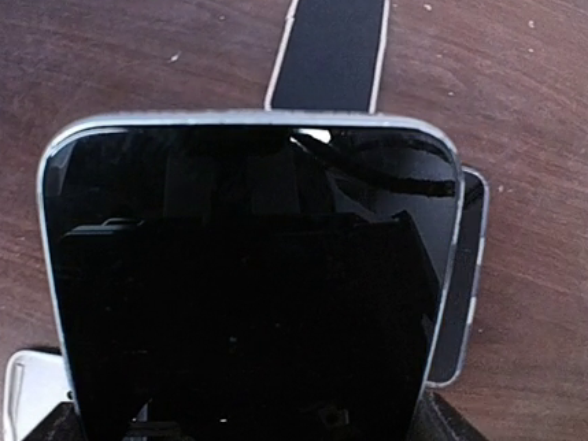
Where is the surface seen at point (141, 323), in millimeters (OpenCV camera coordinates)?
(-27, 19, 79)

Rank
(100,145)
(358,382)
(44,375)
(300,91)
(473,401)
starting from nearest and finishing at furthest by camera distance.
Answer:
(100,145) → (358,382) → (44,375) → (473,401) → (300,91)

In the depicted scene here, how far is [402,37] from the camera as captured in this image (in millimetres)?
357

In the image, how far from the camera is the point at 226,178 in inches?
2.89

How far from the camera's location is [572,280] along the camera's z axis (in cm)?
31.6

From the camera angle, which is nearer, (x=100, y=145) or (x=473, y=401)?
(x=100, y=145)

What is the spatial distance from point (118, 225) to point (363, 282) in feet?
0.14

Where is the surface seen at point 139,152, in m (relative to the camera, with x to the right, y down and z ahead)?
(-0.024, -0.010, 0.069)

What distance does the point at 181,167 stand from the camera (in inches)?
2.82

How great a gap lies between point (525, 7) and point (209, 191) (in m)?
0.45

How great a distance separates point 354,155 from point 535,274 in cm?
29.7

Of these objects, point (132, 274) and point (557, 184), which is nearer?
point (132, 274)

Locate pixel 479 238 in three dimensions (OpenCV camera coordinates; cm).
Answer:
(12.7, 1.4, 30.4)

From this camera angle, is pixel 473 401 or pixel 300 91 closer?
pixel 473 401

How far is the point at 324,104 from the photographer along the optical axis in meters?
0.32

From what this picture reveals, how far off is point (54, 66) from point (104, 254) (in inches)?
12.36

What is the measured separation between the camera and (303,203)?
77mm

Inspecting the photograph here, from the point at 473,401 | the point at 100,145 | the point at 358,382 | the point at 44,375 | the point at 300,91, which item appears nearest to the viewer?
the point at 100,145

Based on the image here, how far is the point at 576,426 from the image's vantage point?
0.936ft

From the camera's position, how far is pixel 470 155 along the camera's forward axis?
33.4cm

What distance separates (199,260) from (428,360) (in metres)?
0.05

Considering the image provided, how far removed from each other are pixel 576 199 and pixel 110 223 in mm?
373

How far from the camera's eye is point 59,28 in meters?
0.33
